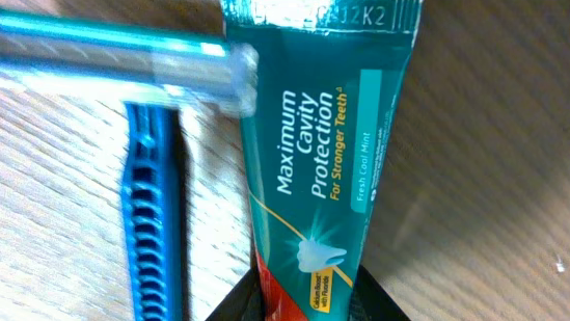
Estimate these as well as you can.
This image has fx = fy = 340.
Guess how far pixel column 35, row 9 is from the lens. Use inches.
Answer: 2.6 in
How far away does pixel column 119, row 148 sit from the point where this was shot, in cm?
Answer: 7.7 cm
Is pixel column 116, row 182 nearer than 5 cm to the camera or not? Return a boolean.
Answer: False
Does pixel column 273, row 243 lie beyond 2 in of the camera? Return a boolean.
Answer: True
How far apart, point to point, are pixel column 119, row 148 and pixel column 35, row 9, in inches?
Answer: 1.2 in
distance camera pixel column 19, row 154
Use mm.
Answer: 79 mm
